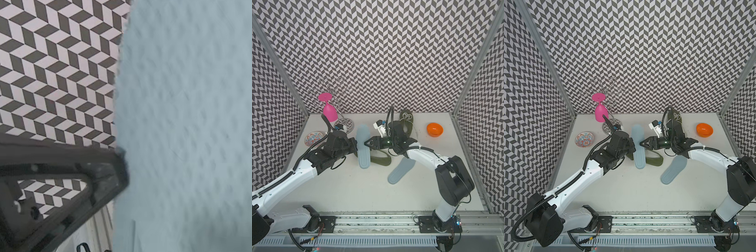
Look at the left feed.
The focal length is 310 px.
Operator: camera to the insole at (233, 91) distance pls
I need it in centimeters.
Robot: Depth: 7.7 centimeters.
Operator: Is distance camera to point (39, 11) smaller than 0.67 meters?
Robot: yes
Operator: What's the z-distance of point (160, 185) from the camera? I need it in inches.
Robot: Point (160, 185) sits about 4.5 inches away.
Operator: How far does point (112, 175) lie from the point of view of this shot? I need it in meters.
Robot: That's 0.132 meters.
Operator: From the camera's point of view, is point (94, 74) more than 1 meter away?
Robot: no
